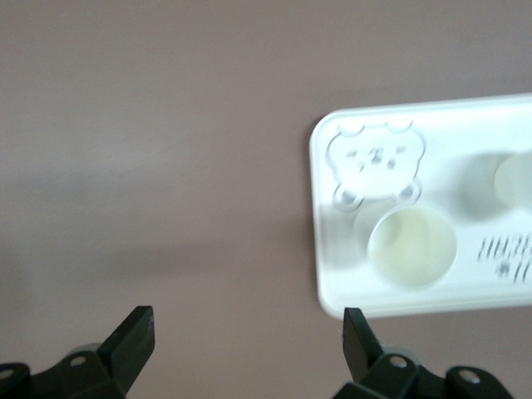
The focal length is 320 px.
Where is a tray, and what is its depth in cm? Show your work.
Location: (333, 249)
Opposite edges: (417, 104), (434, 311)
Span in pixels = √((434 - 417)² + (311 - 104)²) = 208 px
Actual span ≈ 22.9 cm
Distance = focal length × actual span / span in pixels = 320 × 22.9 / 208 = 35.2 cm
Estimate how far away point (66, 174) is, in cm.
34.1
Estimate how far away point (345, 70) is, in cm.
32.6
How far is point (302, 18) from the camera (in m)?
0.318
